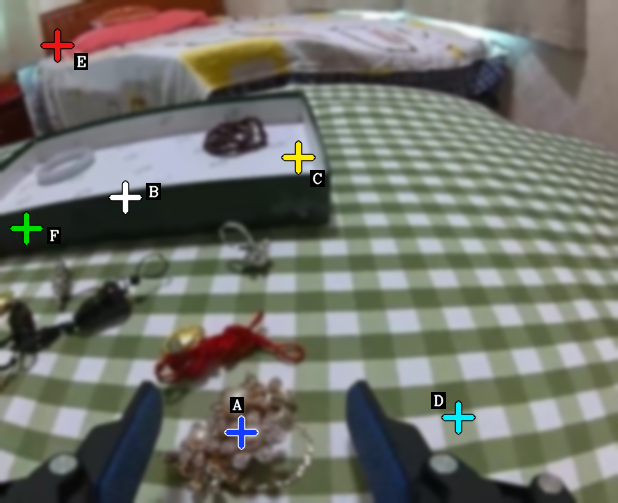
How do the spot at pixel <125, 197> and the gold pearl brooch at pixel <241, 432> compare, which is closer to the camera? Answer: the gold pearl brooch at pixel <241, 432>
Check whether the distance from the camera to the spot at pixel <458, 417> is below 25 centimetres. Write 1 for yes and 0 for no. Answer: 1
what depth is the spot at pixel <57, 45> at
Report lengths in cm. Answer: about 181.1 centimetres
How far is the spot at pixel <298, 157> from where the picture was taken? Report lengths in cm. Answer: about 32.0 centimetres
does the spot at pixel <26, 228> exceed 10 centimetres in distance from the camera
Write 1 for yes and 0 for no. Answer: 1
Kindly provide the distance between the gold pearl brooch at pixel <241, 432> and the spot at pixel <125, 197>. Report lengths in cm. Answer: about 16.2 centimetres
